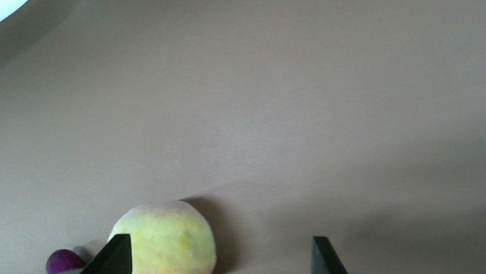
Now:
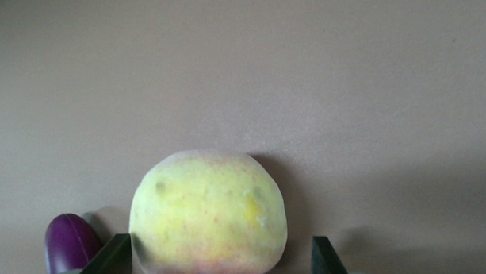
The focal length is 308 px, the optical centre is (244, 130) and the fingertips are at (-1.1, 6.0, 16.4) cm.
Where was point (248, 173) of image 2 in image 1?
[181, 220]
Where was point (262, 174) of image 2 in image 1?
[192, 218]
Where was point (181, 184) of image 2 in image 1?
[137, 233]
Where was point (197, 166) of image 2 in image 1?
[147, 219]
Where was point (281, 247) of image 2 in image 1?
[209, 266]
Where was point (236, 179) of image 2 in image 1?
[173, 226]
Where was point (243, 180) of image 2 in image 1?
[177, 226]
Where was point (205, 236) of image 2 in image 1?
[152, 266]
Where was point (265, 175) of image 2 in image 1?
[196, 218]
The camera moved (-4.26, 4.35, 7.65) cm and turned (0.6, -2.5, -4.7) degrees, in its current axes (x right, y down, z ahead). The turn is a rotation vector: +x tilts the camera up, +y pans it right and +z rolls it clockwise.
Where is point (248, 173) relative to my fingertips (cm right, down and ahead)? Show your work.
Same point in image 1: (181, 220)
Lens distortion: small
With the camera's turn undone = (181, 220) rotated by (-0.6, 2.5, 4.7) degrees = (187, 218)
Disparity in x = 187 − 248 = -61 px
Pixels from centre = 187 − 244 = -57 px
Depth = (focal length × move right − pixels from centre × move ahead) / disparity = (308 × (-4.26) − (-57) × 7.65) / (-61) = (-1312.08 − (-436.05)) / (-61) = -876.03 / (-61) = 14.4 cm
Right of the camera = (x − centre x) × depth / focal length = (248 − 244) × 14.4 / 308 = 0.2 cm
Down from the camera = (y − centre y) × depth / focal length = (173 − 130) × 14.4 / 308 = 2.0 cm
Offset = (right, down, depth) − fingertips = (0.2, 2.0, 14.4) − (-1.1, 6.0, 16.4) = (1.3, -4.0, -2.0) cm
Would closing now pinch that exact spot? no
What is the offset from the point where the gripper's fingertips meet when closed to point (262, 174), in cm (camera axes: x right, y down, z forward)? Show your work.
Same point in image 1: (192, 218)
Lens distortion: small
With the camera's turn undone = (192, 218) rotated by (-0.6, 2.5, 4.7) degrees = (198, 217)
Disparity in x = 198 − 262 = -64 px
Pixels from centre = 198 − 244 = -46 px
Depth = (focal length × move right − pixels from centre × move ahead) / disparity = (308 × (-4.26) − (-46) × 7.65) / (-64) = (-1312.08 − (-351.9)) / (-64) = -960.18 / (-64) = 15.0 cm
Right of the camera = (x − centre x) × depth / focal length = (262 − 244) × 15.0 / 308 = 0.9 cm
Down from the camera = (y − centre y) × depth / focal length = (174 − 130) × 15.0 / 308 = 2.1 cm
Offset = (right, down, depth) − fingertips = (0.9, 2.1, 15.0) − (-1.1, 6.0, 16.4) = (2.0, -3.9, -1.4) cm
Would closing now pinch that exact spot? no
